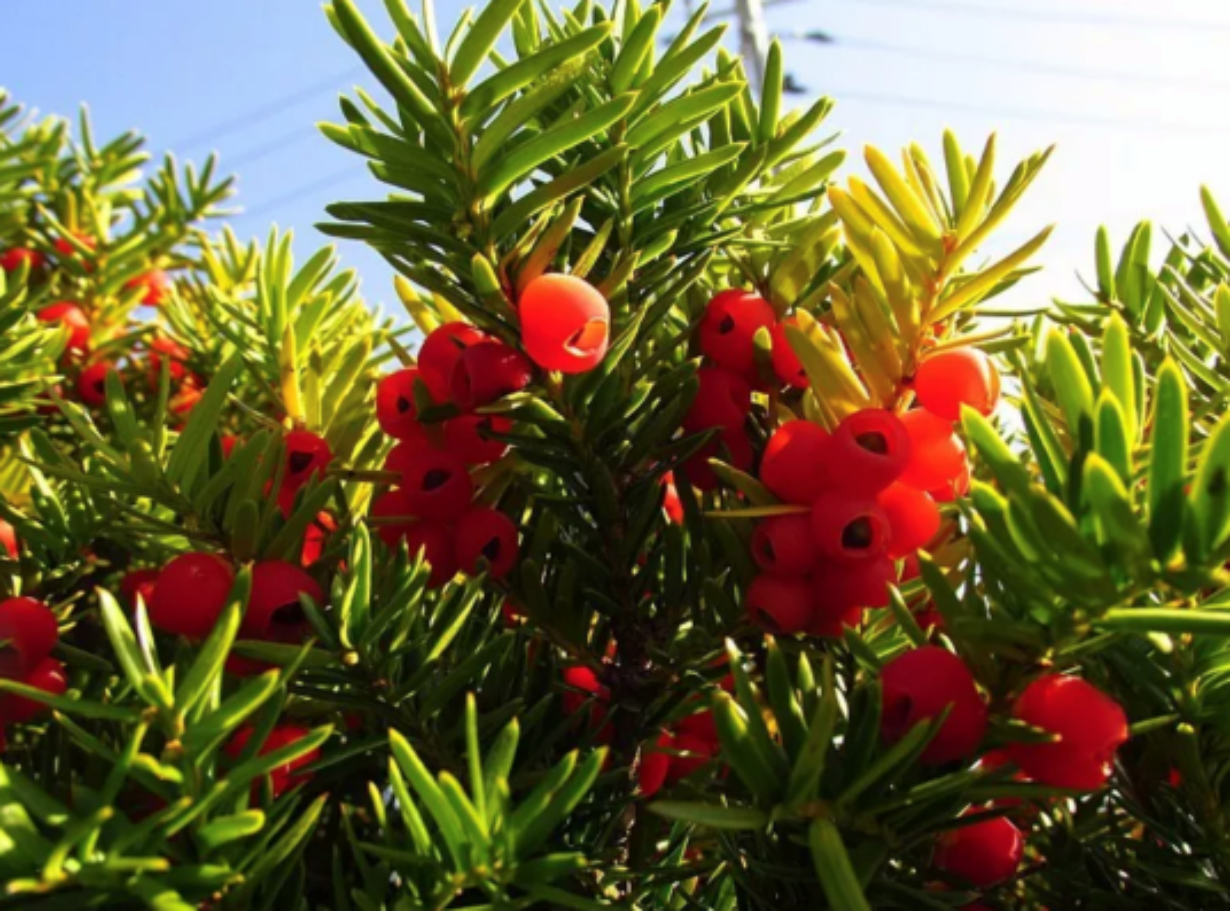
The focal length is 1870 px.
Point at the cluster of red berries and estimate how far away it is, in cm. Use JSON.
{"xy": [448, 453], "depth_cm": 20.7}
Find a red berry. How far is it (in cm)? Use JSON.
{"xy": [930, 698], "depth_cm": 16.6}
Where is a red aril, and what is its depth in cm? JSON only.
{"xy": [563, 324], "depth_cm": 18.3}
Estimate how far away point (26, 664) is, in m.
0.20
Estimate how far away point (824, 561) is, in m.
0.19
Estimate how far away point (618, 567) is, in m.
0.20
